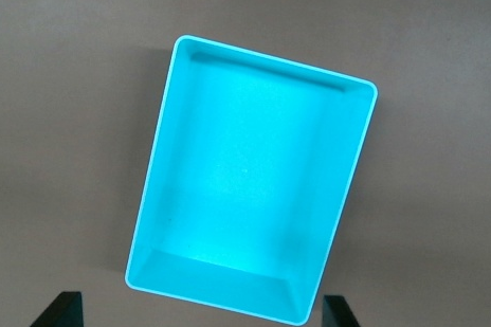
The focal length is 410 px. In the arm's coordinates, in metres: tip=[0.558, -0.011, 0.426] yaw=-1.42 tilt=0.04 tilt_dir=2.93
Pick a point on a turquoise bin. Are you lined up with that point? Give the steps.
Turquoise bin: at (259, 132)
Going straight down, the gripper lands at: (227, 148)
Error right in the image: about 0.047 m
Error up in the image: about 0.022 m
Image right, in the arm's axes = (cos(yaw), sin(yaw)) = (cos(-1.42), sin(-1.42)) = (0.150, -0.989)
Image up, in the arm's axes = (-sin(yaw), cos(yaw)) = (0.989, 0.150)
Move = error right * image right + error up * image up = 0.047 * (0.150, -0.989) + 0.022 * (0.989, 0.150) = (0.029, -0.043) m
Target = tip + move = (0.558, -0.011) + (0.029, -0.043) = (0.587, -0.054) m
Length of the move = sqrt(0.029^2 + (-0.043)^2) = 0.052 m
Lined up (within 0.02 m)? 0.052 >= 0.02, so no
